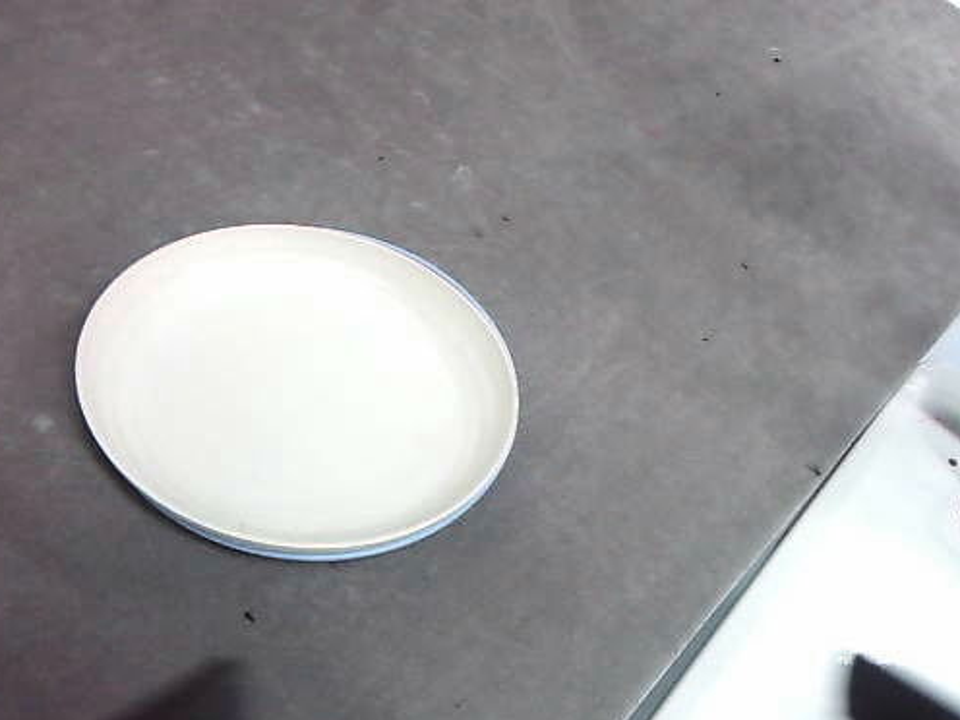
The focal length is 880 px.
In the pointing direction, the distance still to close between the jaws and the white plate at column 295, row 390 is thirty-three centimetres.
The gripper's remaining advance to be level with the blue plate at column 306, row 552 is twenty-five centimetres.
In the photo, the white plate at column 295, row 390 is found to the left of the gripper.
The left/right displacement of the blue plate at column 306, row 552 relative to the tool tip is eleven centimetres left.
